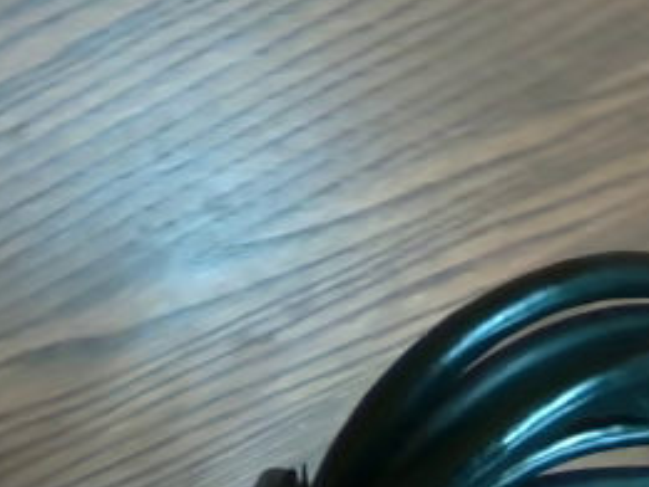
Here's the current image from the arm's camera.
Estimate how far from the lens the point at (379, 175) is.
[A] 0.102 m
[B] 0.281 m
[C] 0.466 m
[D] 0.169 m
[B]
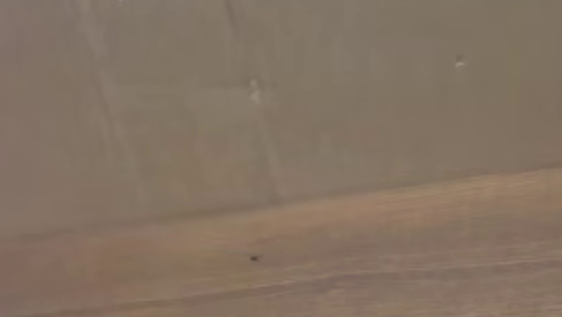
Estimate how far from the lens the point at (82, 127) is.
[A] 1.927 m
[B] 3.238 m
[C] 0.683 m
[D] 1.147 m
[C]
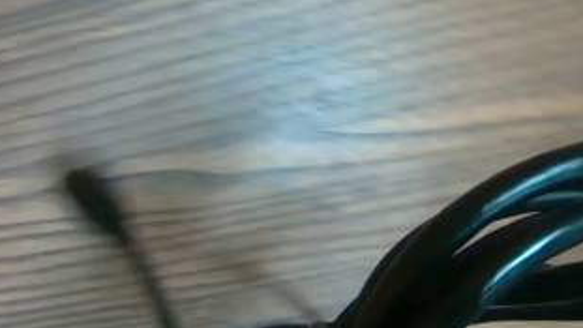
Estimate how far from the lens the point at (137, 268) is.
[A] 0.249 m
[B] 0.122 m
[A]
